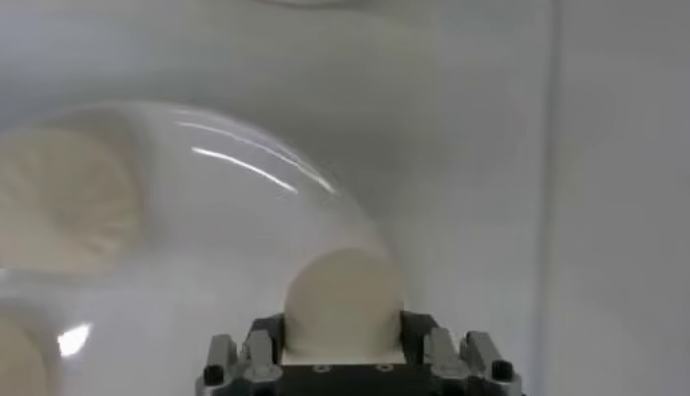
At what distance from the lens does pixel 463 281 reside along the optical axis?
1.055 feet

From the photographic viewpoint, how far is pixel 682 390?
380 mm

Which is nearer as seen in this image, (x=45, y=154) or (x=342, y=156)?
(x=45, y=154)

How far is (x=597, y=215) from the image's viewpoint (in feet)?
1.184

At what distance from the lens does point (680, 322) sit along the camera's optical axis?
15.04 inches

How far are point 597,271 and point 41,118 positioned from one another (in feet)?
1.341

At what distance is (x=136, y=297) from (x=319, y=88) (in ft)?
0.576

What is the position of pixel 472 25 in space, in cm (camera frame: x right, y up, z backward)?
(9.3, 12.6, -33.5)

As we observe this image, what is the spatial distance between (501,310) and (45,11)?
358 millimetres

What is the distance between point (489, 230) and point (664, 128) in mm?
187

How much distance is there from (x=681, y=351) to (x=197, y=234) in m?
0.412

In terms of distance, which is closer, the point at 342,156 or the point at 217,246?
the point at 217,246

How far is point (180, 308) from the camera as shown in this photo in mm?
258

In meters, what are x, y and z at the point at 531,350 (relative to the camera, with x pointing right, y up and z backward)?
(0.143, -0.117, -0.337)

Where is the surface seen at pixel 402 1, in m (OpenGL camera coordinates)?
(0.040, 0.138, -0.318)

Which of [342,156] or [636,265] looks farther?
[636,265]

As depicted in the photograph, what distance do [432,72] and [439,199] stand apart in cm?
9.2

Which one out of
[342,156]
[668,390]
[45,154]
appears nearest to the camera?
[45,154]

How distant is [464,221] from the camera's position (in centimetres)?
32.5

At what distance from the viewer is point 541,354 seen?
34.0 centimetres

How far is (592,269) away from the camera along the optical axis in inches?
14.07

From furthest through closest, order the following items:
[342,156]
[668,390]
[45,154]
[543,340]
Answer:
1. [668,390]
2. [543,340]
3. [342,156]
4. [45,154]

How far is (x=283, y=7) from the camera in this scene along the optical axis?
0.293m
